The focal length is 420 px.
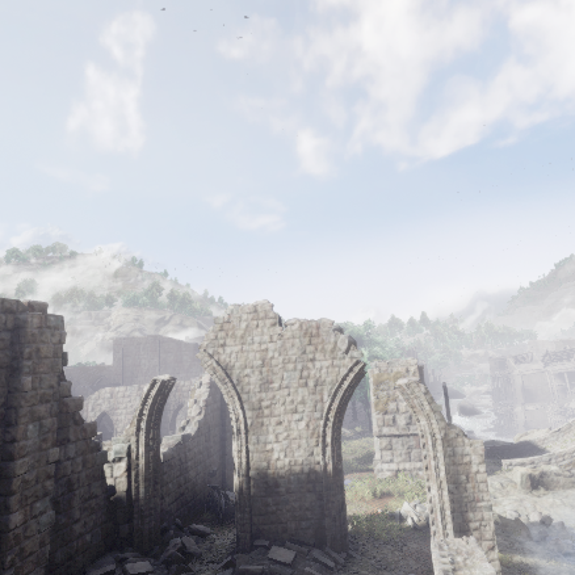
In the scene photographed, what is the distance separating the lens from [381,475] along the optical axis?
72.5 ft

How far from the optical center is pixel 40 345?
35.8 feet

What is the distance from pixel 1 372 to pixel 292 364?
741 cm

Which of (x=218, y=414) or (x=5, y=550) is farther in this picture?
(x=218, y=414)

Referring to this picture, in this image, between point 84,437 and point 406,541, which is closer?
point 84,437

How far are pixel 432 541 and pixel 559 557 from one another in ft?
31.7

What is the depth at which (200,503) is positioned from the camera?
19.9 metres

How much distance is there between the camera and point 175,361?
58.5 m

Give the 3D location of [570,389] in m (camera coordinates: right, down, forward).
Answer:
(51.89, 18.78, 72.32)

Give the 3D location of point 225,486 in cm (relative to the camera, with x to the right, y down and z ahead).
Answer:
(-310, 1046, 2279)

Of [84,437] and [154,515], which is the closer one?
[84,437]

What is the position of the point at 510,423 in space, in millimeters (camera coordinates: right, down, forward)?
(31457, 19209, 56593)

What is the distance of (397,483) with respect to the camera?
68.2ft

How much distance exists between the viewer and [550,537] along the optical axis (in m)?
15.7

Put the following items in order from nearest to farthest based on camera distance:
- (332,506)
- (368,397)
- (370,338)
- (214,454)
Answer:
(332,506)
(214,454)
(368,397)
(370,338)

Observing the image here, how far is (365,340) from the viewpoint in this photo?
53261 mm

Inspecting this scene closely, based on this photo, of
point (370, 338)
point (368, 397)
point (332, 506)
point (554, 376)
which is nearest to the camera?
point (332, 506)

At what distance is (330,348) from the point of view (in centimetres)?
1344

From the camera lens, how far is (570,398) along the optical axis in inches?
2782

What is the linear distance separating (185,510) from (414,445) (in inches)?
456

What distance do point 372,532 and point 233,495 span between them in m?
6.72

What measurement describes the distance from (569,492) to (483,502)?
12.0 m

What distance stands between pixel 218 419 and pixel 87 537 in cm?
1077
